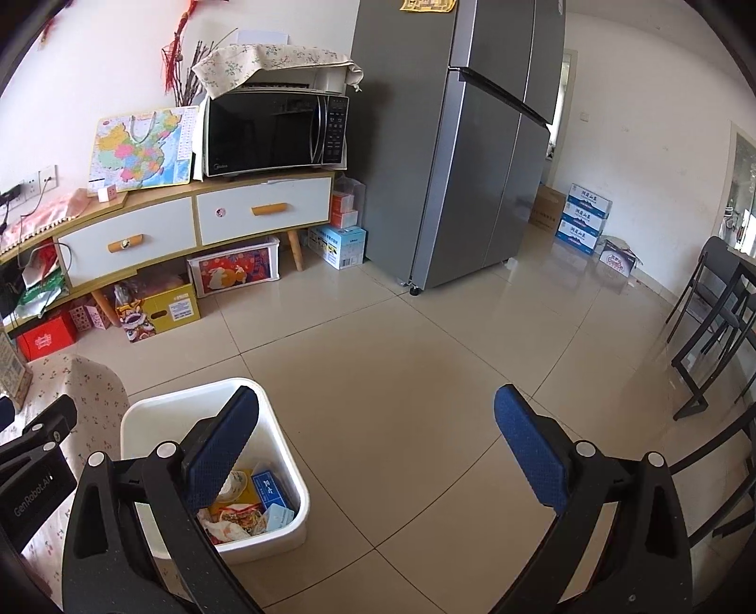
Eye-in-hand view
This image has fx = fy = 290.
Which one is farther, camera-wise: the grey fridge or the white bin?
The grey fridge is further.
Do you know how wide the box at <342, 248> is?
I'd say 16cm.
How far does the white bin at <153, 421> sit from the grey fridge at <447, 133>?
Close to 99cm.
